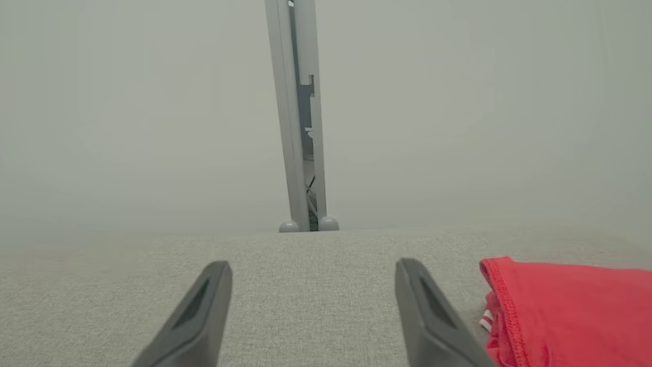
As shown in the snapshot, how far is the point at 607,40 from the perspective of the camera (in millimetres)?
687

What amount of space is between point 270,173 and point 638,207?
698 millimetres

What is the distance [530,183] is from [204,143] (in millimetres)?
604

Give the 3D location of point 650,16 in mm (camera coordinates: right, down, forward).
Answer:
(501, -256, 674)

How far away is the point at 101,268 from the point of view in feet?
1.39

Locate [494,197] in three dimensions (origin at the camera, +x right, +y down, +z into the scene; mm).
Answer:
(315, 26, 785)

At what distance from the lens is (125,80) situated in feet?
2.35

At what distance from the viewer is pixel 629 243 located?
437 mm

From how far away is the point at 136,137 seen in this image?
747 mm

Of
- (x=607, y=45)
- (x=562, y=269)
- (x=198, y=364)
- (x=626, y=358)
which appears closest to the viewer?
(x=198, y=364)

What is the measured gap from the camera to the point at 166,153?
2.485ft

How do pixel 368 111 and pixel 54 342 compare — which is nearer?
pixel 54 342

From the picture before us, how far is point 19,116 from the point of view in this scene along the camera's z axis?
0.73m

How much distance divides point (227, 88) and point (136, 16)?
0.18m

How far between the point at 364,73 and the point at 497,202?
13.74 inches

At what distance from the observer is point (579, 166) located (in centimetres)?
76.0

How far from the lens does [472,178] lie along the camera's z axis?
773 mm

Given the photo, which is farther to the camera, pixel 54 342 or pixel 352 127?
pixel 352 127

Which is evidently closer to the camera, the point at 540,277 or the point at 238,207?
the point at 540,277

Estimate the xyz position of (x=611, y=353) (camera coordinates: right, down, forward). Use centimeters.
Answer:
(15.6, 9.2, 21.8)

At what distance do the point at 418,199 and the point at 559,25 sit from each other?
35.2 centimetres

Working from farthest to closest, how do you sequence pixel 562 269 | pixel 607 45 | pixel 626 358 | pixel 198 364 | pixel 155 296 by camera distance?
1. pixel 607 45
2. pixel 155 296
3. pixel 562 269
4. pixel 626 358
5. pixel 198 364

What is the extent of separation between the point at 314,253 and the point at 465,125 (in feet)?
1.43
